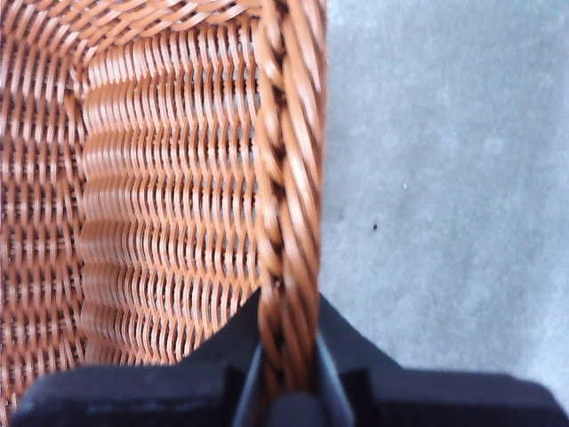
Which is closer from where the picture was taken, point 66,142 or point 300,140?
point 300,140

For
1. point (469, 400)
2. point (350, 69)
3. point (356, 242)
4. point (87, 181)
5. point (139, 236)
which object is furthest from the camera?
point (350, 69)

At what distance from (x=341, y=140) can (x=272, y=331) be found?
212 mm

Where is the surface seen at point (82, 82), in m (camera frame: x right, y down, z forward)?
(-0.120, -0.075, 0.232)

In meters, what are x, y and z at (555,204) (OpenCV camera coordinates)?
(0.146, -0.004, 0.223)

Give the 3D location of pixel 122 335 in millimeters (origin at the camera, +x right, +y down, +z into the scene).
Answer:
(-88, 64, 210)

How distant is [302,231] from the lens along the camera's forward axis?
8.9 centimetres

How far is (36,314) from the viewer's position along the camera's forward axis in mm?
222

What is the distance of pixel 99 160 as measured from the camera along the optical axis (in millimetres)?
224

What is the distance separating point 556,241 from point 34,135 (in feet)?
0.96

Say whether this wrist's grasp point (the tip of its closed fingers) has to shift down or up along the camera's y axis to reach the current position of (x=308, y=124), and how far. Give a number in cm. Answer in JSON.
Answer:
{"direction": "up", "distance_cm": 4.5}

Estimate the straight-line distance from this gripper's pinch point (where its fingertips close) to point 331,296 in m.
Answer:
0.14

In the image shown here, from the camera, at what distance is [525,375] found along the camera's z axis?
0.21 metres

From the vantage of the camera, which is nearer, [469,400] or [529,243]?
[469,400]

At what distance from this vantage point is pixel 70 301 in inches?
9.11

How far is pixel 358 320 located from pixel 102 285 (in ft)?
0.50

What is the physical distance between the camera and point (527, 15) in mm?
250

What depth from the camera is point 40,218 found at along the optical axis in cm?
22.5

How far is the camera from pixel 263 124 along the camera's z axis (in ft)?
0.30

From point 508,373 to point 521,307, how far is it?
0.04m

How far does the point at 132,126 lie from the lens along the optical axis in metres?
0.21

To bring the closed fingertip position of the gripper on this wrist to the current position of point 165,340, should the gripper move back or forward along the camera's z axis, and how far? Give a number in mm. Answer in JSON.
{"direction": "forward", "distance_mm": 61}

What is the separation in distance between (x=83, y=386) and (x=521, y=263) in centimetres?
23.0

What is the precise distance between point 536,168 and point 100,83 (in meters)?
0.25

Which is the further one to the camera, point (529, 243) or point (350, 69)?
point (350, 69)

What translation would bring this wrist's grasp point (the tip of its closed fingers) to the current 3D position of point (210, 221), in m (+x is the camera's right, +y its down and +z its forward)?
(-0.037, -0.022, 0.051)

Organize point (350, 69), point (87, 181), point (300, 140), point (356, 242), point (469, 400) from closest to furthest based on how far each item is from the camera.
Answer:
point (469, 400)
point (300, 140)
point (87, 181)
point (356, 242)
point (350, 69)
